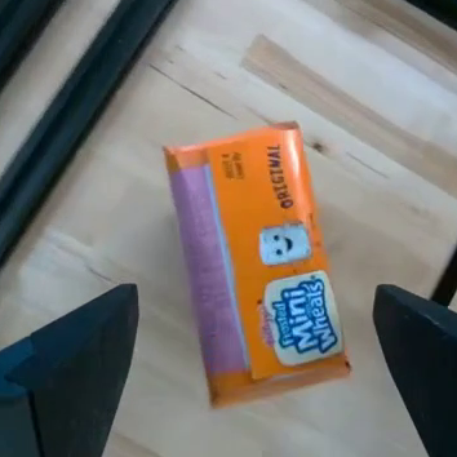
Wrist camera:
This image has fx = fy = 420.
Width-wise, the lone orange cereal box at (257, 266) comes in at 3.7cm.
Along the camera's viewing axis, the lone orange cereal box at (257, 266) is 11.1cm out.
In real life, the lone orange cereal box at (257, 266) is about 6.9cm long.
